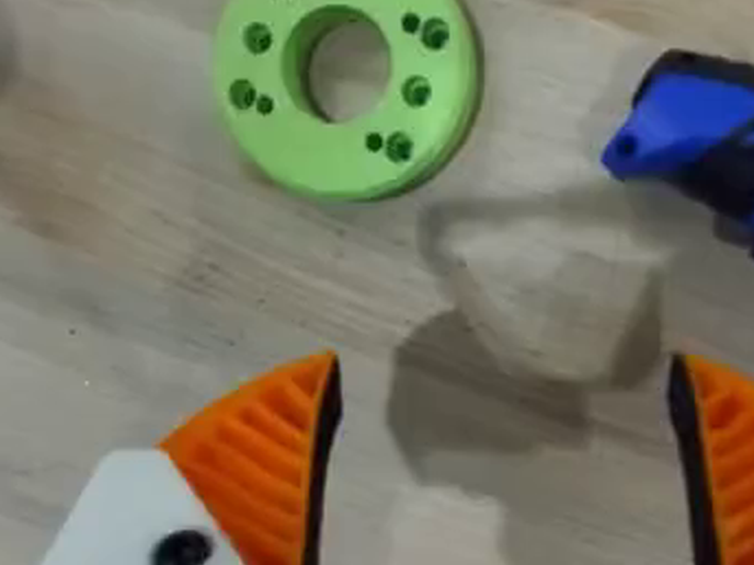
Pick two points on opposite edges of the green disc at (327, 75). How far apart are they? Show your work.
True span ≈ 9.0 cm
Opposite edges: (215, 75), (478, 75)
Span in the image = 478 - 215 = 263 px
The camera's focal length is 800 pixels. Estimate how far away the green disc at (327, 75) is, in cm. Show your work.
Depth = focal length * true span / span in the image = 800 * 9.0 / 263 = 27.4 cm
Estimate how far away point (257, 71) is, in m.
0.27
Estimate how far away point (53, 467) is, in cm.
32.1
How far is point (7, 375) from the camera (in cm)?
31.9
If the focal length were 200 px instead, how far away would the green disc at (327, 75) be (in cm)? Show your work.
Depth = focal length * true span / span in the image = 200 * 9.0 / 263 = 6.8 cm
